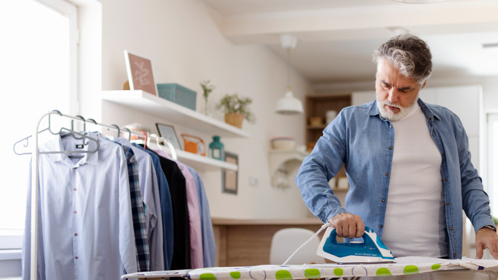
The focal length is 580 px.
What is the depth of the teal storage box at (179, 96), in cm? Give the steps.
Edges: (156, 85), (196, 101)
Physical size ≈ 22.6 cm
Size in pixels = sqrt((196 - 156)^2 + (101 - 85)^2) = 43 px
Depth = focal length * physical size / size in pixels = 580 * 22.6 / 43 = 304.8 cm
